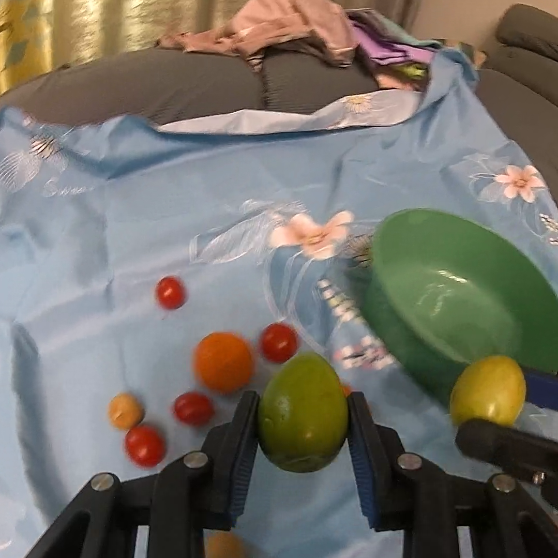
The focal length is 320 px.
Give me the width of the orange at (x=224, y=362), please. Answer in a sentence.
Edge to edge, the orange at (x=224, y=362) spans 1.7 inches.
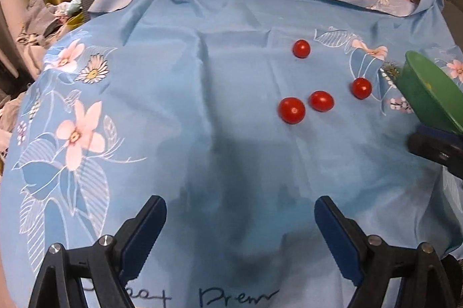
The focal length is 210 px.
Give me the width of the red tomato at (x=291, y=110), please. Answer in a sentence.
Edge to edge, the red tomato at (x=291, y=110) spans 1.1 inches.
